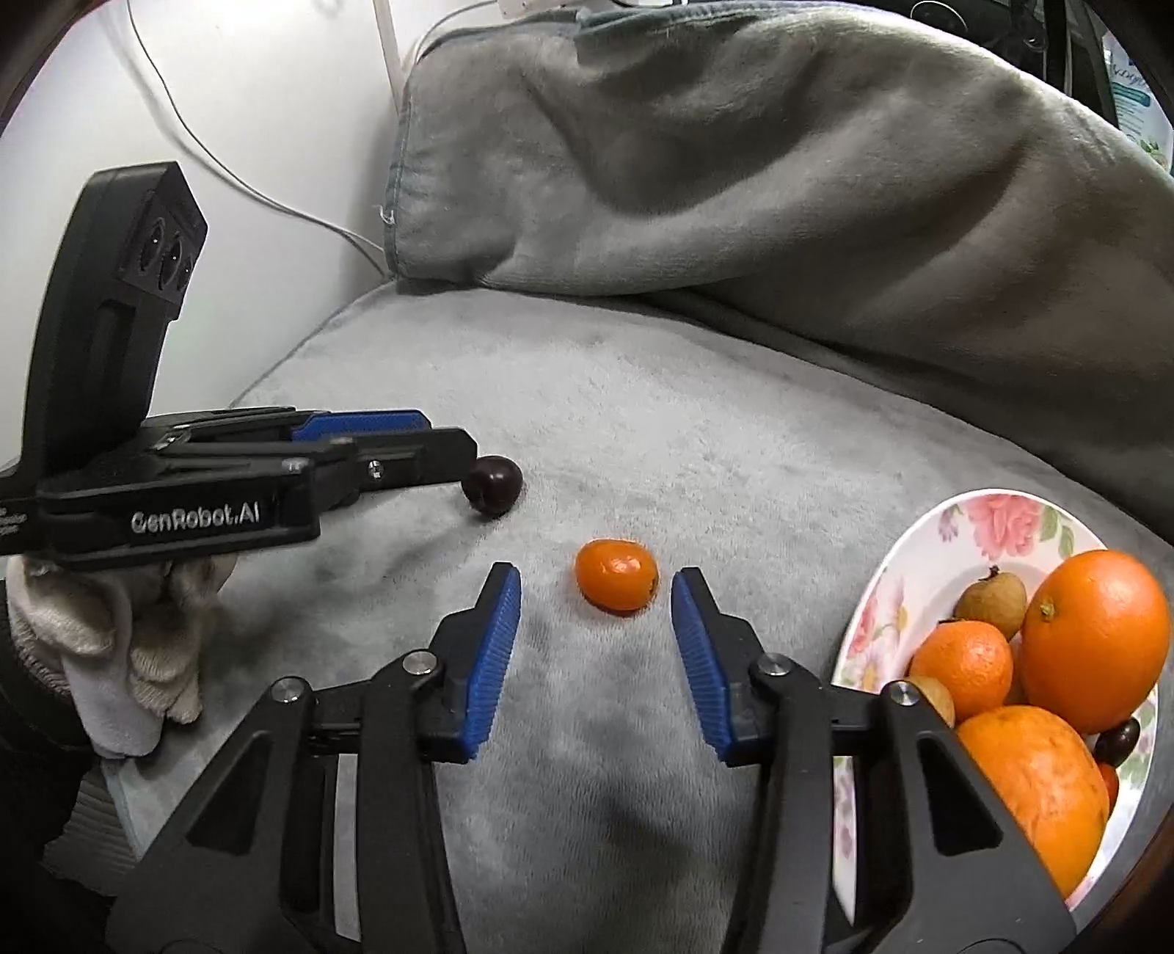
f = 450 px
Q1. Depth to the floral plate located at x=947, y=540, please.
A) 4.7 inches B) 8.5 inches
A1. A

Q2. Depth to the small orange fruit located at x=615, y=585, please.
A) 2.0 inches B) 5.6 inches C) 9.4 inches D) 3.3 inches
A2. B

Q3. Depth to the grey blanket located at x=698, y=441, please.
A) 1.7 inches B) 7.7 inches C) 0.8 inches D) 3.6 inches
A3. B

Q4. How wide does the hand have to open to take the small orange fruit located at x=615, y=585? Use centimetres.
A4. 2.8 centimetres

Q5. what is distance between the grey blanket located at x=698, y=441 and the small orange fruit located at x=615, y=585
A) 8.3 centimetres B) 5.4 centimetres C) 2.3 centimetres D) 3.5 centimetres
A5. A

